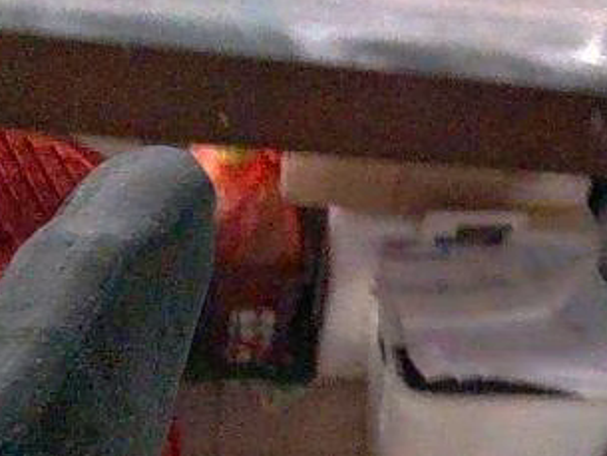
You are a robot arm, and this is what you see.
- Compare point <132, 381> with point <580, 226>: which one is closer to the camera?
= point <132, 381>
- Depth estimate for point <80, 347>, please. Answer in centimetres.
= 6.9
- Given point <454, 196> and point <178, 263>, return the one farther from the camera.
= point <454, 196>
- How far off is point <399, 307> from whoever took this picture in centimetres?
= 91.8
